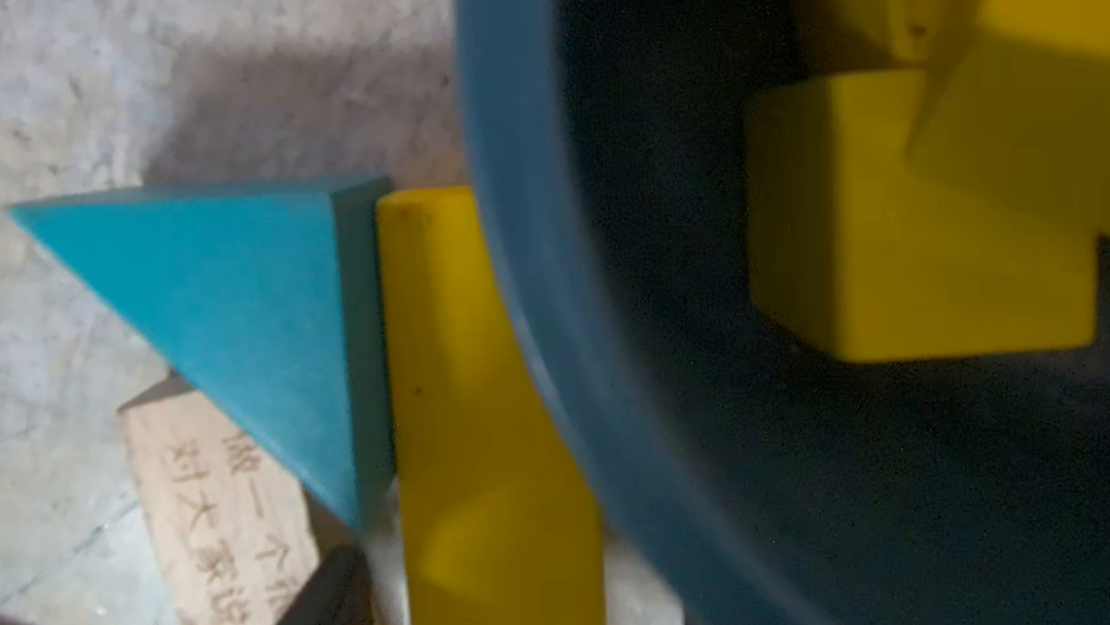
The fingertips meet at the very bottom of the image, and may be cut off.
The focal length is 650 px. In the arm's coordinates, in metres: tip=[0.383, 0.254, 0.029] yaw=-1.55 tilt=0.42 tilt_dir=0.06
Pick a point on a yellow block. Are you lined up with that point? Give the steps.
Yellow block: at (503, 529)
Going straight down, the gripper lands at: (522, 593)
Offset right in the image ~ -0.003 m
Offset up in the image ~ 0.009 m
Image right, in the arm's axes = (cos(yaw), sin(yaw)) = (cos(-1.55), sin(-1.55)) = (0.021, -1.000)
Image up, in the arm's axes = (-sin(yaw), cos(yaw)) = (1.000, 0.021)
Move = offset right * image right + offset up * image up = -0.003 * (0.021, -1.000) + 0.009 * (1.000, 0.021) = (0.009, 0.003) m
Target = tip + move = (0.383, 0.254) + (0.009, 0.003) = (0.392, 0.257) m
Distance to move = sqrt(0.009**2 + 0.003**2) = 0.009 m
Lined up (within 0.02 m)? 0.009 < 0.02, so yes
